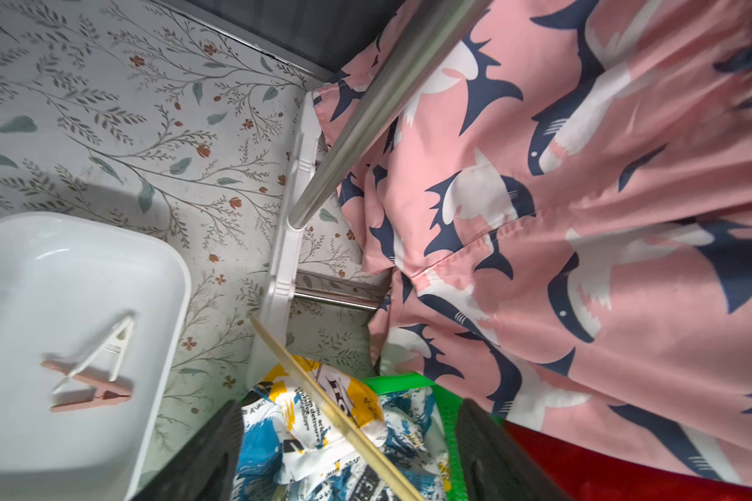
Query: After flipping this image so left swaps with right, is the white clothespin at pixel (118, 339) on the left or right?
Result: right
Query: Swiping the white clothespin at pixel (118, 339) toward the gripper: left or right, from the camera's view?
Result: right
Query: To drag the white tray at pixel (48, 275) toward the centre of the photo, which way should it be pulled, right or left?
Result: right
